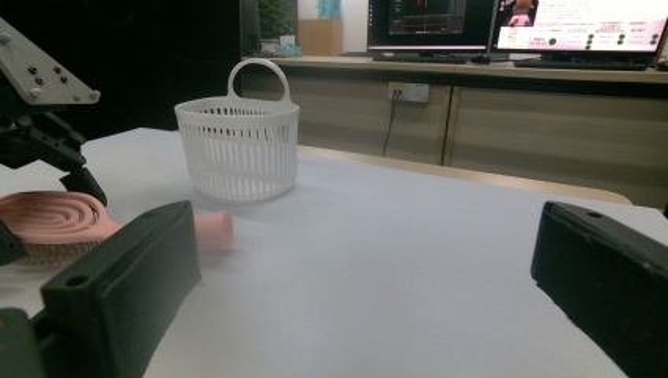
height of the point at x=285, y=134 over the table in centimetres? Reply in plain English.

Relative to the table, the height of the point at x=285, y=134 is 7.1 cm.

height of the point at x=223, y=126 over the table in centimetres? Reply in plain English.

Measured up from the table, the point at x=223, y=126 is at 8.4 cm.

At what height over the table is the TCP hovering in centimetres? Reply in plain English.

The tool tip's height over the table is 10.8 cm.

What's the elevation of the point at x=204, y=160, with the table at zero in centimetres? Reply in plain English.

Measured up from the table, the point at x=204, y=160 is at 4.5 cm.

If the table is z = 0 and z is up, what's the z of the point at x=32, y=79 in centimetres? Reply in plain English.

Measured up from the table, the point at x=32, y=79 is at 13.6 cm.

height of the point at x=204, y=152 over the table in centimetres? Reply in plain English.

Relative to the table, the height of the point at x=204, y=152 is 5.4 cm.

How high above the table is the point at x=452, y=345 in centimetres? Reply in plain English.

Measured up from the table, the point at x=452, y=345 is at 0.0 cm.

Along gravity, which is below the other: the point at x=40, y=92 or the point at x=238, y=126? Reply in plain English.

Of the point at x=40, y=92 and the point at x=238, y=126, the point at x=238, y=126 is lower.

